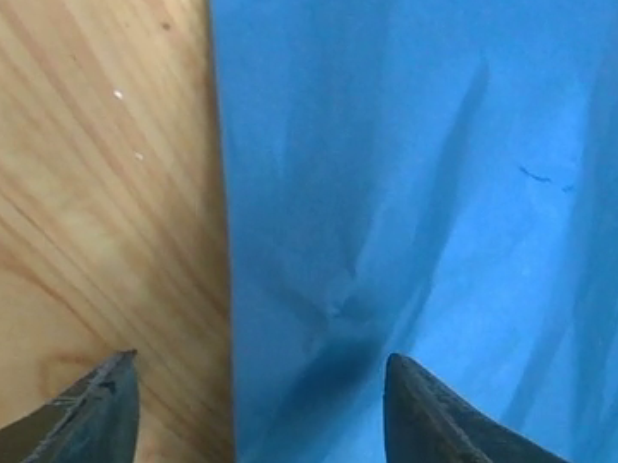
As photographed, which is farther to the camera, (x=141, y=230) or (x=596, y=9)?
(x=596, y=9)

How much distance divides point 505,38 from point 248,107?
0.228ft

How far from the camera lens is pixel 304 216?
0.157 meters

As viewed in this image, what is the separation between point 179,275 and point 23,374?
3.7 cm

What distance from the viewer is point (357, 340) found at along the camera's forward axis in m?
0.170

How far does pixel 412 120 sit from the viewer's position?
0.557 feet

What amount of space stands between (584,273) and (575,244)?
1.1 centimetres

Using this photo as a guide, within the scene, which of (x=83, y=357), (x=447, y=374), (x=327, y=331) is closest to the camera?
(x=83, y=357)

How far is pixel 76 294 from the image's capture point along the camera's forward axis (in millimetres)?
140

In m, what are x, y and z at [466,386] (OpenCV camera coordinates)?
(0.041, 0.041, 0.194)

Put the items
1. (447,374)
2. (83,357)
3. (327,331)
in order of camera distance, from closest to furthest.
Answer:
1. (83,357)
2. (327,331)
3. (447,374)

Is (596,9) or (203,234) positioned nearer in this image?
(203,234)

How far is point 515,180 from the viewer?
0.192 m

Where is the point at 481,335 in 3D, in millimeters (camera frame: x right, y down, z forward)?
(44, 27, 194)

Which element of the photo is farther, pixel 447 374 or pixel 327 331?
pixel 447 374

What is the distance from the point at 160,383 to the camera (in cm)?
15.3

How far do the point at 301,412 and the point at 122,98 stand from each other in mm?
78

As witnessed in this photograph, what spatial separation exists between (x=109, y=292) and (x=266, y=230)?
0.034 meters

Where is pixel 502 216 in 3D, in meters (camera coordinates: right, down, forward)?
(0.048, -0.003, 0.192)

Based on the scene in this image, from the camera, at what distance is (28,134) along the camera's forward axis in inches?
5.17

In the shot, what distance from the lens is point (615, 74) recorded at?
8.14 inches

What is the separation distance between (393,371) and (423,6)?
0.081 meters

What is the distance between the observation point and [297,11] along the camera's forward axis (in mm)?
152
